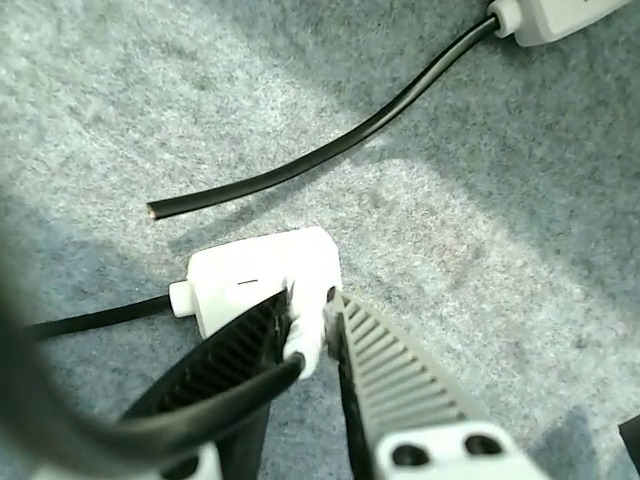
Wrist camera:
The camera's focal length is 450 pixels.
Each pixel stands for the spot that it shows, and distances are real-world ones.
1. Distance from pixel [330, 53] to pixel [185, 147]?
2.2 inches
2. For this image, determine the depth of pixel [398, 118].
6.3 inches
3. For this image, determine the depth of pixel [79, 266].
5.9 inches
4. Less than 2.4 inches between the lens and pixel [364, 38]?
no
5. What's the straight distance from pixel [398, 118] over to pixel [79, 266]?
4.7 inches
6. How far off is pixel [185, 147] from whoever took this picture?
5.8 inches
